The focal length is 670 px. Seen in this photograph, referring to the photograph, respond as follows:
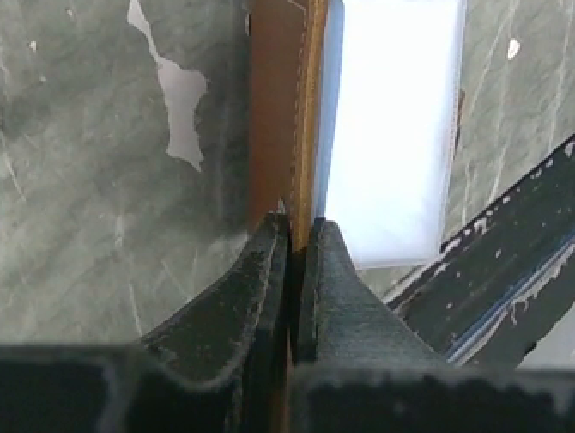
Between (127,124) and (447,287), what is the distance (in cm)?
19.3

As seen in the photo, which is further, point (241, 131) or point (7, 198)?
point (241, 131)

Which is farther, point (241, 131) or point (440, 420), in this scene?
point (241, 131)

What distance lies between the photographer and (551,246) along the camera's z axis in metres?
0.39

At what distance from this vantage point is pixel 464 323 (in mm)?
353

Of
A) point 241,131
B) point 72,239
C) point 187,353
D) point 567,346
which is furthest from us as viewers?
point 567,346

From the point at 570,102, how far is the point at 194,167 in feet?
0.77

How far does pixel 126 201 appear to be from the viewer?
21.4 centimetres

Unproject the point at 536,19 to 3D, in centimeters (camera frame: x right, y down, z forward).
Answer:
(12.2, -9.6, 31.6)

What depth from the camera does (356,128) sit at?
0.20m

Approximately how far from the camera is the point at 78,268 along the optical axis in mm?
211

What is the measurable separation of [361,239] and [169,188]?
0.06m

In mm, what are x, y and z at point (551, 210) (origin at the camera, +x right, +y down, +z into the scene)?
(151, -3, 376)

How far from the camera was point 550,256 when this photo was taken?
386 millimetres

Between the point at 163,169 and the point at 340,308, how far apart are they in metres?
0.14

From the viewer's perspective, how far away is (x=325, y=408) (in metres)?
0.03

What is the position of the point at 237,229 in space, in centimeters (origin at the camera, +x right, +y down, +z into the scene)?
(-1.7, 0.4, 24.4)

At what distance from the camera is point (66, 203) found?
202 millimetres

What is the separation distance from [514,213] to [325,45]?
10.30 inches

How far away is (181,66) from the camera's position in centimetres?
20.9

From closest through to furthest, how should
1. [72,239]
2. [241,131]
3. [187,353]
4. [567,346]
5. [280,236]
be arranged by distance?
[187,353], [280,236], [72,239], [241,131], [567,346]

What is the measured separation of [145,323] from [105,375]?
20.3 cm

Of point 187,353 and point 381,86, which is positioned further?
point 381,86
